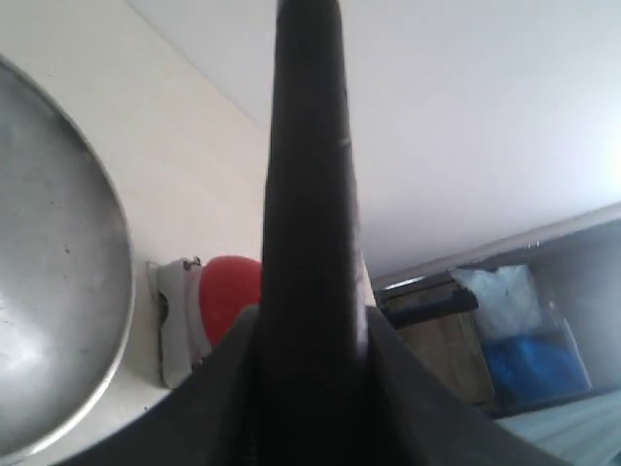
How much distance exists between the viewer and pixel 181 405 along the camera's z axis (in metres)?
0.069

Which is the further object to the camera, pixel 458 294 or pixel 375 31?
pixel 458 294

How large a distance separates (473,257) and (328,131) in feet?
4.312

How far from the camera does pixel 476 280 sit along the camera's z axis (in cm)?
370.4

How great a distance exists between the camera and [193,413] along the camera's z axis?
6.9cm

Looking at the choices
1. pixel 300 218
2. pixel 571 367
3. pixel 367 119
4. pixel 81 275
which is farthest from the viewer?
pixel 571 367

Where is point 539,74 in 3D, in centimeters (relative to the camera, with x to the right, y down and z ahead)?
(33.4, -19.8, 69.7)

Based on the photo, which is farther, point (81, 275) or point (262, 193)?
point (262, 193)

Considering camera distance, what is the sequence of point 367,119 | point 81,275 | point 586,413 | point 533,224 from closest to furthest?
point 81,275
point 367,119
point 533,224
point 586,413

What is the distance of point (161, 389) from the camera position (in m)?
0.300

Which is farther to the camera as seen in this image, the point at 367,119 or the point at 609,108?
the point at 609,108

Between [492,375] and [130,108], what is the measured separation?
11.786ft

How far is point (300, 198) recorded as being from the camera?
0.090m

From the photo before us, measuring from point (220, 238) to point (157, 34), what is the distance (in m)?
0.219

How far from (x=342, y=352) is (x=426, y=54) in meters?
0.597

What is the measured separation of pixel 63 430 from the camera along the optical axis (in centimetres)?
20.8

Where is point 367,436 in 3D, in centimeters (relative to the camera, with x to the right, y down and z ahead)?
(0.8, 3.0, 6.5)

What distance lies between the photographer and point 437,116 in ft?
2.431

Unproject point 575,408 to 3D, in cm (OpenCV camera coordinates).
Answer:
(107.2, 79.1, 193.8)

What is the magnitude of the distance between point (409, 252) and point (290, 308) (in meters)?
1.192

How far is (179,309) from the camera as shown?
315 mm

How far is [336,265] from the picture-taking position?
86 millimetres

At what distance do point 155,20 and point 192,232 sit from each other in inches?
9.22
